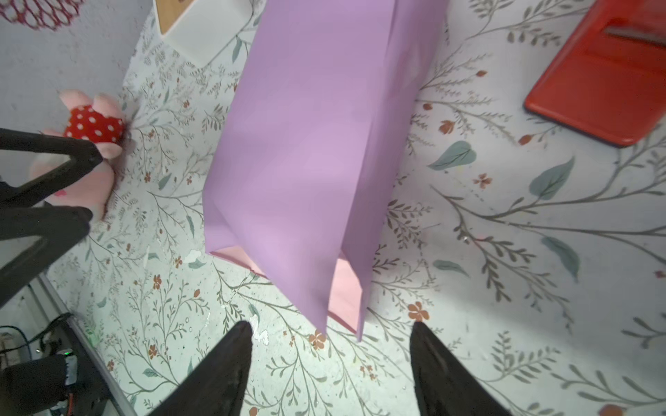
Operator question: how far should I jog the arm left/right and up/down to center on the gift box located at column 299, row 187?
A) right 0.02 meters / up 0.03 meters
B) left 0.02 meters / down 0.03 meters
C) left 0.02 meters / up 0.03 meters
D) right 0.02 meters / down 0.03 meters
C
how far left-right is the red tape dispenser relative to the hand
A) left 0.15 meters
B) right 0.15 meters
B
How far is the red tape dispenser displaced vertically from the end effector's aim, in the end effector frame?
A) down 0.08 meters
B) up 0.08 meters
B
